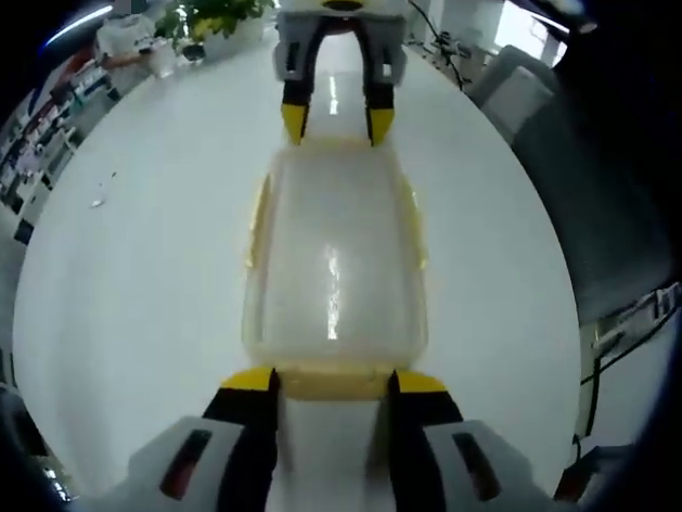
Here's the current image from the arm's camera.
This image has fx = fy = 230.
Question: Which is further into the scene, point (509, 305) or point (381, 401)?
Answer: point (509, 305)

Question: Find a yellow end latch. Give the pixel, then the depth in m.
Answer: (333, 381), 0.110 metres

